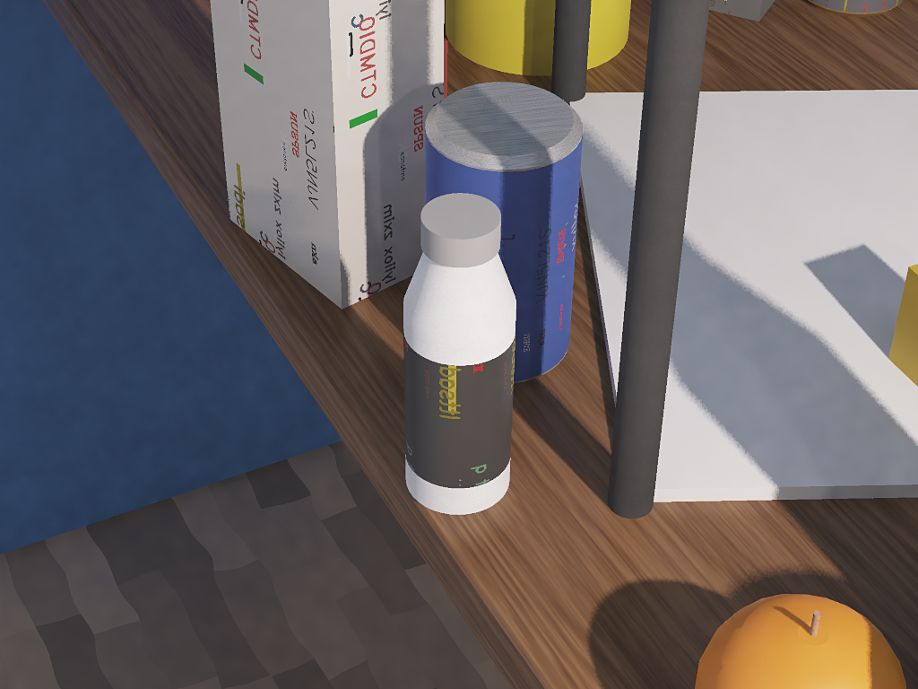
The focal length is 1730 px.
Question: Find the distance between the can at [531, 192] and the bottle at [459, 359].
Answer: 0.088 m.

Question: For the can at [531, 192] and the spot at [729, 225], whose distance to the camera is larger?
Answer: The spot at [729, 225].

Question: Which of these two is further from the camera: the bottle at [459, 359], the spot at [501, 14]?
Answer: The spot at [501, 14].

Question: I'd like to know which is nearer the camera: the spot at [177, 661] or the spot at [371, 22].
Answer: The spot at [371, 22].

